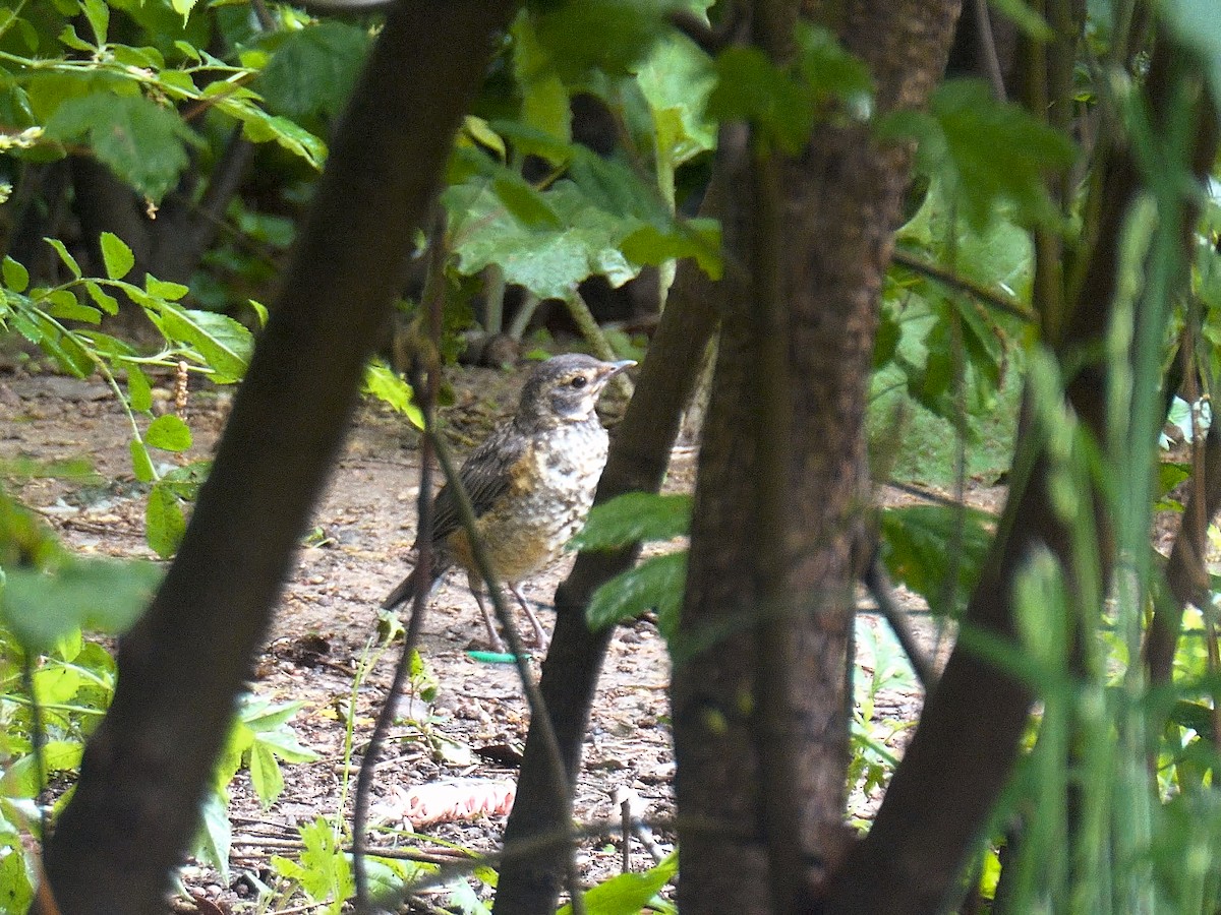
Jaw opening for the juvenile american robin?
=> ~0.2 ft
camera to the juvenile american robin distance pls
=> ~4.1 ft
